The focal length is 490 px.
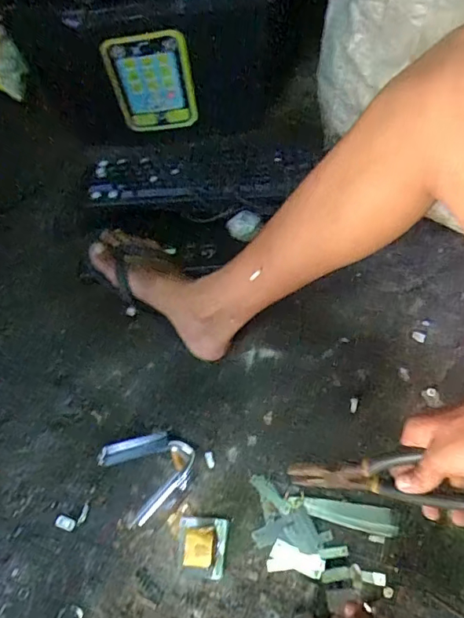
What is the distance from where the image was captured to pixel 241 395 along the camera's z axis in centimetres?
69.7

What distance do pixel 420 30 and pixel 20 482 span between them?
777 mm

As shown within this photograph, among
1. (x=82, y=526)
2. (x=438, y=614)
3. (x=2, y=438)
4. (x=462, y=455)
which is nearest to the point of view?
(x=462, y=455)

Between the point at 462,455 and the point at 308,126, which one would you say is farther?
the point at 308,126

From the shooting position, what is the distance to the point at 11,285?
0.803m

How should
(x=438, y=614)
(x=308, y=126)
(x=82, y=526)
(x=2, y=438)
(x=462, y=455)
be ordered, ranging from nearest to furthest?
1. (x=462, y=455)
2. (x=438, y=614)
3. (x=82, y=526)
4. (x=2, y=438)
5. (x=308, y=126)

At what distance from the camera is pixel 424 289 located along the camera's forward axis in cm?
74.8

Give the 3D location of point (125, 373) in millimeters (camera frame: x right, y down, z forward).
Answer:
(-153, 93, 713)

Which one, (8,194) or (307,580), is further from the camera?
(8,194)

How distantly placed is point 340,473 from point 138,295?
1.264 ft

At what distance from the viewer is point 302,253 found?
21.03 inches

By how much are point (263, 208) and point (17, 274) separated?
0.412 meters

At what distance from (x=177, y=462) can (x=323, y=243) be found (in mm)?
349

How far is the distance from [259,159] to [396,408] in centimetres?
43.4

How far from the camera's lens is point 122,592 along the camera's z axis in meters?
0.603

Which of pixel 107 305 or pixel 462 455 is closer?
pixel 462 455

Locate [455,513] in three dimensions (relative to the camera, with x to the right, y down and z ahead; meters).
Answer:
(0.200, 0.183, 0.434)

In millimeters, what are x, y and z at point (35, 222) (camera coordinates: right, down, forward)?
(-331, -146, 846)

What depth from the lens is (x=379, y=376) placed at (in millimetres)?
699

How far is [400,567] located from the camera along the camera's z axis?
588 mm

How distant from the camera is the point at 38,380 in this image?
73.7cm

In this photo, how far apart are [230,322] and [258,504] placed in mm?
239

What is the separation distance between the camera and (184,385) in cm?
70.3
